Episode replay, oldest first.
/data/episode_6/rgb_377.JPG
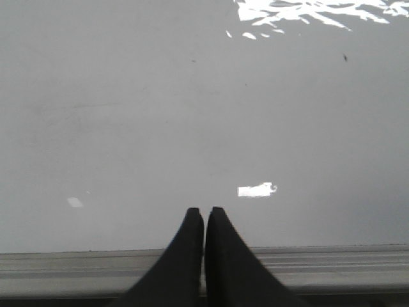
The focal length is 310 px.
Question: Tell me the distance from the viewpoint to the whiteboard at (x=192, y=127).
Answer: 17.2 centimeters

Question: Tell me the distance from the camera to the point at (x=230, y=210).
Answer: 16.6 centimeters

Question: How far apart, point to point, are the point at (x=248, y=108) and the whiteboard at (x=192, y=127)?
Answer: 3.3 centimeters

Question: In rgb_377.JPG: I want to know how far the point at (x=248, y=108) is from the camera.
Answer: 17.2 centimeters

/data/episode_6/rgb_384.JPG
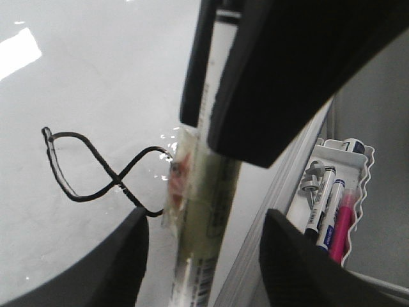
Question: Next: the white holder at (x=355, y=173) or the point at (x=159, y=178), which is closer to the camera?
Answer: the point at (x=159, y=178)

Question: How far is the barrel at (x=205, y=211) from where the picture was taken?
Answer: 9.8 centimeters

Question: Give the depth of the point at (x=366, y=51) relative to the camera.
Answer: 7.1 centimeters

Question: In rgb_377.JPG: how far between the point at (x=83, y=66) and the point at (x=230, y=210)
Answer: 11.1 centimeters

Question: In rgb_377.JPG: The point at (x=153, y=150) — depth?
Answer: 17.1 centimeters

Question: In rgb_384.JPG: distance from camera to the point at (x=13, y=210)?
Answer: 15.9 centimeters

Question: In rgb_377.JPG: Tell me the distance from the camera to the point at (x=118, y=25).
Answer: 17.3 centimeters

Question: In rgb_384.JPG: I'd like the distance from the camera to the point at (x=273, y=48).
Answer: 7.2 centimeters

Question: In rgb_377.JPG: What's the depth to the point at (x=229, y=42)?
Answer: 17.5 centimeters

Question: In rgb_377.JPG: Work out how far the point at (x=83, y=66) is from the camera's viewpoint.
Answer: 17.2 centimeters

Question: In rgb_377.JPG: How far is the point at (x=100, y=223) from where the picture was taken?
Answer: 16.9 centimeters

